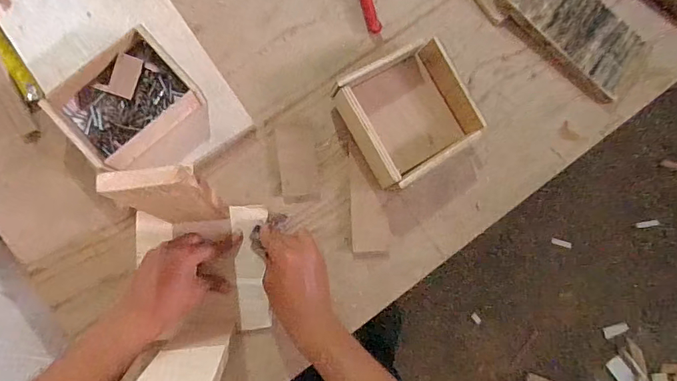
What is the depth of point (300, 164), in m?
0.569
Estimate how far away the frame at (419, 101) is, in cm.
56.6
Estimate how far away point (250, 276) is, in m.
0.542
